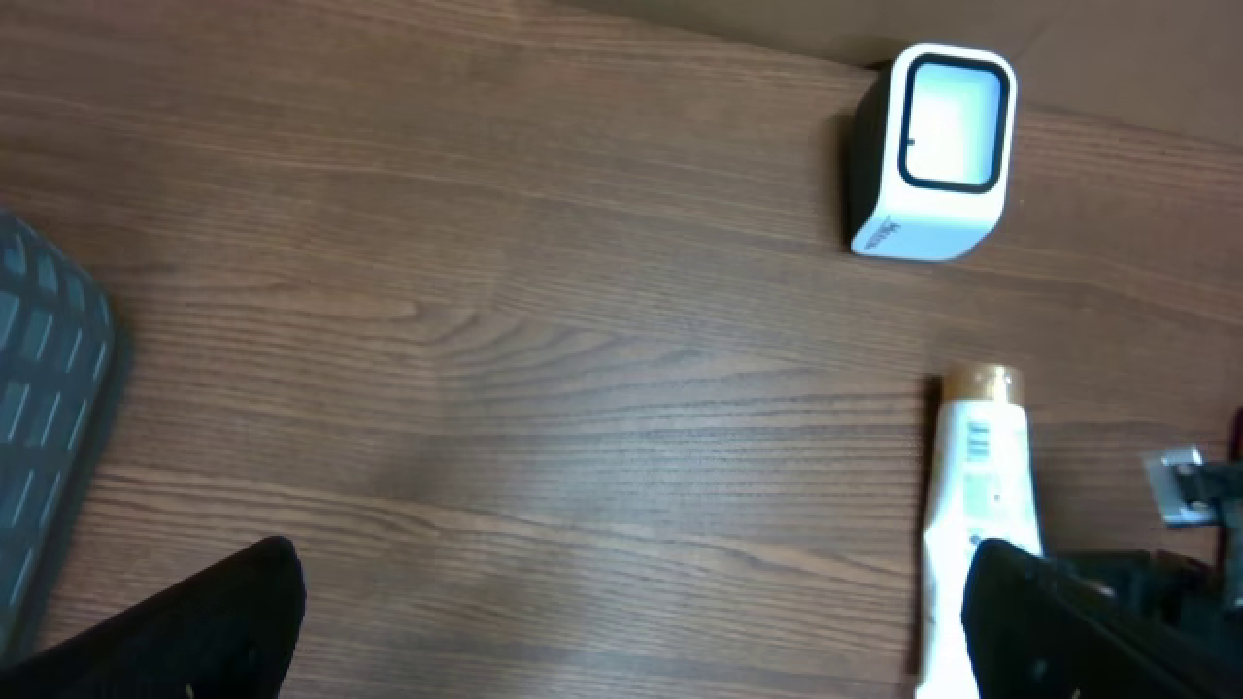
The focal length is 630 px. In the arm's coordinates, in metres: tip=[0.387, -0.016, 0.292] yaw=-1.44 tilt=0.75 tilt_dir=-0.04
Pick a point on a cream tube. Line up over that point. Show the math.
Cream tube: pixel (981, 498)
Spot straight below the gripper: (542, 540)
Error right in the image: about 0.275 m
Error up in the image: about 0.028 m
Image right, in the arm's axes = (cos(yaw), sin(yaw)) = (cos(-1.44), sin(-1.44)) = (0.130, -0.991)
Image up, in the arm's axes = (-sin(yaw), cos(yaw)) = (0.991, 0.130)
Move = error right * image right + error up * image up = 0.275 * (0.130, -0.991) + 0.028 * (0.991, 0.130) = (0.063, -0.269) m
Goal = tip + move = (0.387, -0.016) + (0.063, -0.269) = (0.450, -0.285) m
Length of the move = sqrt(0.063^2 + (-0.269)^2) = 0.276 m
Lined up before moving (within 0.02 m)? 0.276 >= 0.02, so no
